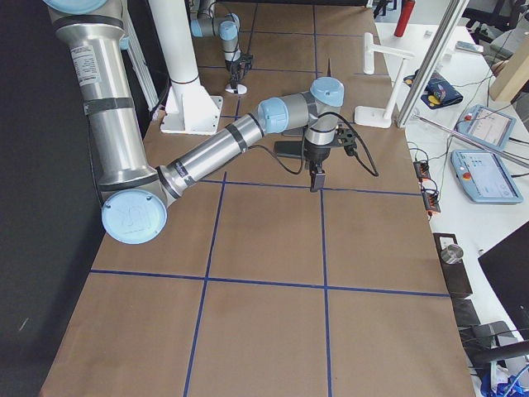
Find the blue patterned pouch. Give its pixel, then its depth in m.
(439, 91), 1.716 m
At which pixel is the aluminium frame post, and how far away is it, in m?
(402, 121), 1.409 m
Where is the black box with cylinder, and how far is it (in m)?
(450, 253), 1.083 m
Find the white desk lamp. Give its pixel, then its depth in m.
(374, 117), 1.448 m
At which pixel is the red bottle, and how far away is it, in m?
(406, 12), 2.007 m
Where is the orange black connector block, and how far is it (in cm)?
(429, 188), 134.3 cm
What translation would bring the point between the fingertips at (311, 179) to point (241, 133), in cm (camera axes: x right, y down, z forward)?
-20.0, -11.0, -15.6
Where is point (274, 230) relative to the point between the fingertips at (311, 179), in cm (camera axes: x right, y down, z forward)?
-10.7, 17.7, 19.5
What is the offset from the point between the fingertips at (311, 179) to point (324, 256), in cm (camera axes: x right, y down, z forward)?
6.7, 26.3, 13.6
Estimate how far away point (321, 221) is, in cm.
115.2
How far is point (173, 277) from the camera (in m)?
1.026
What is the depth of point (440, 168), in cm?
143.1
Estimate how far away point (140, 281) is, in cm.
101.6
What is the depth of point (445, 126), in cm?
156.8
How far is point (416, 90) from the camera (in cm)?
127.4
